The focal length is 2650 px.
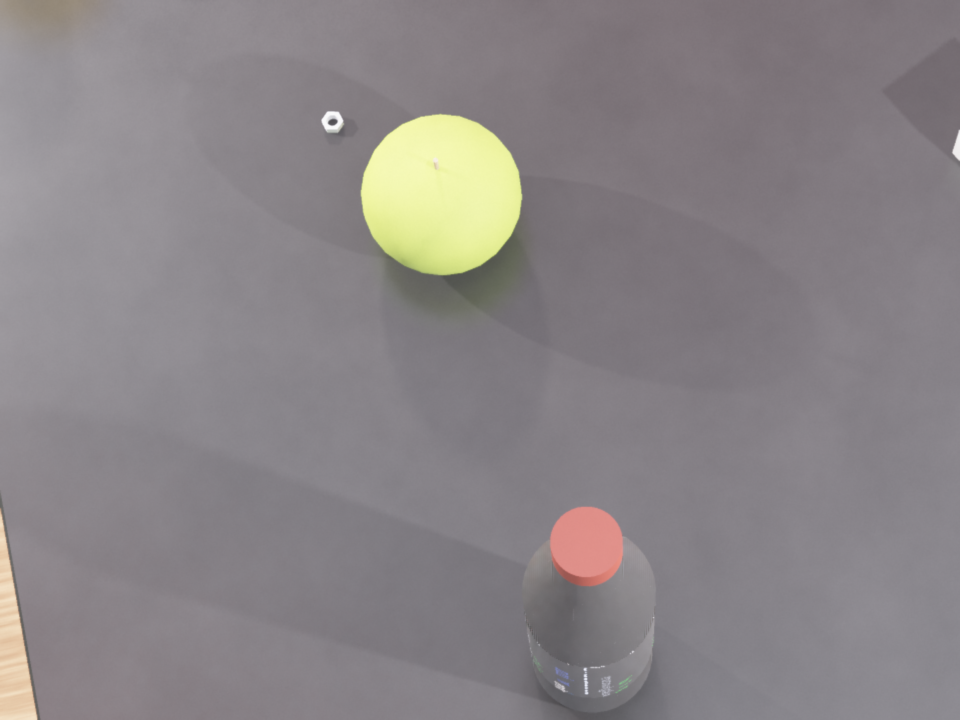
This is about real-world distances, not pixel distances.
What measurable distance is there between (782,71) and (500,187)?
18.3cm

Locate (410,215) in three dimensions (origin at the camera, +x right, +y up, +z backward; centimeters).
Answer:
(-3.5, 7.2, -132.3)

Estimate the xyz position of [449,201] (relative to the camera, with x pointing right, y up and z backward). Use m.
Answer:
(-0.015, 0.079, -1.319)

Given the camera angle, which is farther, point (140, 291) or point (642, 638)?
point (140, 291)

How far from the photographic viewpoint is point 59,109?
142.4cm

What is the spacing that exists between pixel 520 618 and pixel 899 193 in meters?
0.299

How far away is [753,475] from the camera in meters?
1.343

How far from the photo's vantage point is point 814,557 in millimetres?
1329

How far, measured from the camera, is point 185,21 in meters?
1.436

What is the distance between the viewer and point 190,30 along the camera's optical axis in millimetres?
1434

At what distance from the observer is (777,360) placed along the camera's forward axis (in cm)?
136.1

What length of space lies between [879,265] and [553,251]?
0.169m

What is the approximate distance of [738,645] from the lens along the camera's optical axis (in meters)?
1.317

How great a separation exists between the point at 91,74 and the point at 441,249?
23.6 cm

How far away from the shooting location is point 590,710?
1306 millimetres

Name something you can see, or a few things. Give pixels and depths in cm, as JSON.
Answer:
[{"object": "bottle", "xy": [590, 612], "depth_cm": 115.0}]

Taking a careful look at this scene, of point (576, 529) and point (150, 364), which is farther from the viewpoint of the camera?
point (150, 364)
